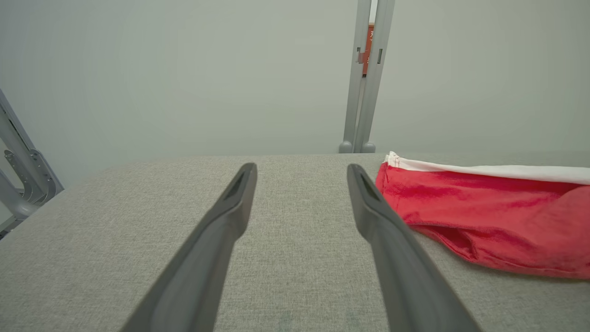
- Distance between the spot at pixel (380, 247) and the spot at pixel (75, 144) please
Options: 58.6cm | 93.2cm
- 93.2cm
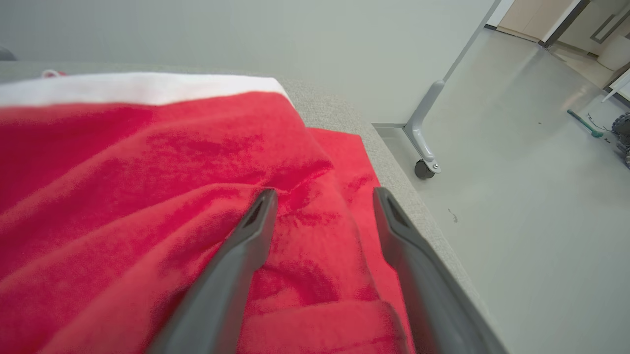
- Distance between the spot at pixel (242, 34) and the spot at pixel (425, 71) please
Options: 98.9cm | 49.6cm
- 49.6cm
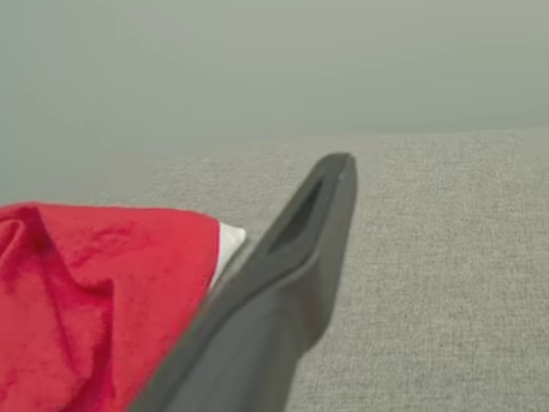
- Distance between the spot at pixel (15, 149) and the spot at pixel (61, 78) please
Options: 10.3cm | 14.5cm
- 14.5cm
